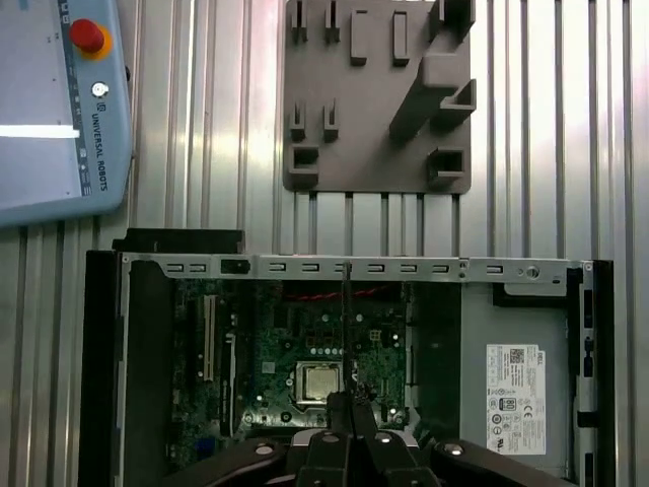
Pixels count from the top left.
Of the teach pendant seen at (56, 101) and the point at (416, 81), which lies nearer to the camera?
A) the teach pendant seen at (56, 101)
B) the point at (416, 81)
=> B) the point at (416, 81)
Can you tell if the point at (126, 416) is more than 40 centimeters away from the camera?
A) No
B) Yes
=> A) No
